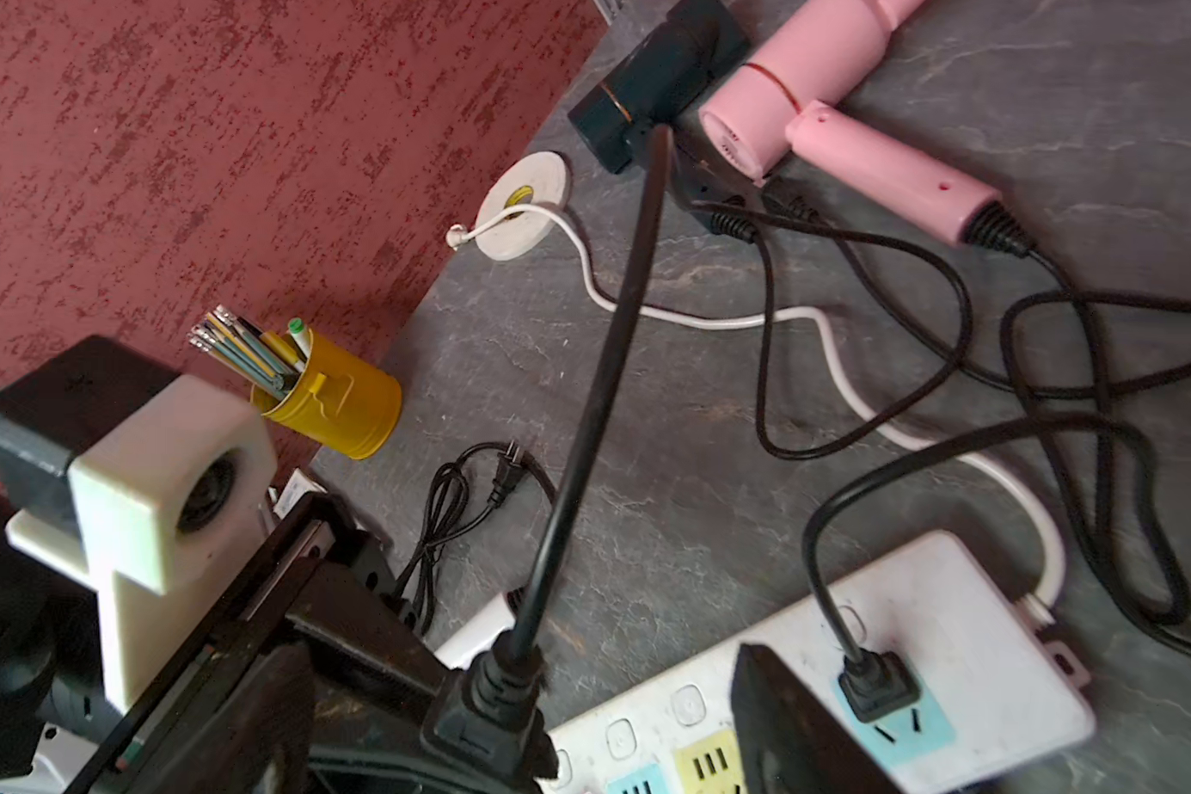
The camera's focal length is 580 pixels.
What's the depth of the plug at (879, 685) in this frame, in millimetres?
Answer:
The camera is 238 millimetres from the plug at (879, 685).
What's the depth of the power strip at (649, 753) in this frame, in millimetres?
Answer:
The camera is 294 millimetres from the power strip at (649, 753).
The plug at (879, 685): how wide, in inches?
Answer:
I'd say 1.1 inches.
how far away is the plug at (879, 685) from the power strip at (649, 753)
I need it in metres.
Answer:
Around 0.117 metres.
